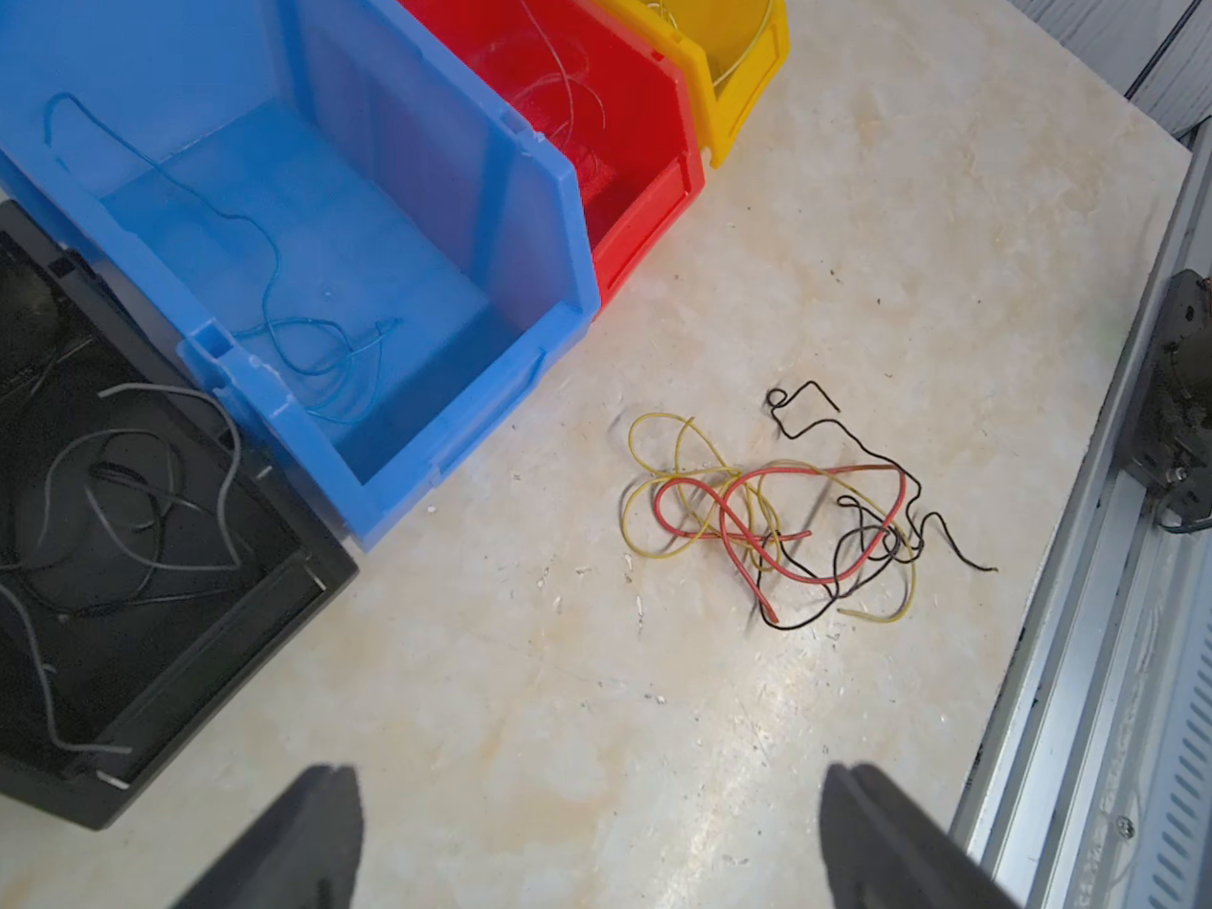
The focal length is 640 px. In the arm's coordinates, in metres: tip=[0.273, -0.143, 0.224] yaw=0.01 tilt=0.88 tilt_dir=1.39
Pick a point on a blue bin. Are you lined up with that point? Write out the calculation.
Blue bin: at (190, 86)
Spot straight below the gripper: (467, 726)
Gap right in the image: about -0.155 m
Gap up in the image: about 0.273 m
Image right, in the arm's axes = (cos(yaw), sin(yaw)) = (cos(0.01), sin(0.01)) = (1.000, 0.010)
Image up, in the arm's axes = (-sin(yaw), cos(yaw)) = (-0.010, 1.000)
Move = gap right * image right + gap up * image up = -0.155 * (1.000, 0.010) + 0.273 * (-0.010, 1.000) = (-0.158, 0.271) m
New position = tip + move = (0.273, -0.143) + (-0.158, 0.271) = (0.115, 0.128) m
Distance to move = sqrt((-0.158)^2 + 0.271^2) = 0.314 m
Lined up (within 0.02 m)? 0.314 >= 0.02, so no
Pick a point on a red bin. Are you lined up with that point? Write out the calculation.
Red bin: at (630, 134)
Spot straight below the gripper: (467, 726)
Gap right in the image: about 0.075 m
Gap up in the image: about 0.296 m
Image right, in the arm's axes = (cos(yaw), sin(yaw)) = (cos(0.01), sin(0.01)) = (1.000, 0.010)
Image up, in the arm's axes = (-sin(yaw), cos(yaw)) = (-0.010, 1.000)
Move = gap right * image right + gap up * image up = 0.075 * (1.000, 0.010) + 0.296 * (-0.010, 1.000) = (0.072, 0.297) m
New position = tip + move = (0.273, -0.143) + (0.072, 0.297) = (0.345, 0.154) m
Distance to move = sqrt(0.072^2 + 0.297^2) = 0.306 m
Lined up (within 0.02 m)? 0.306 >= 0.02, so no
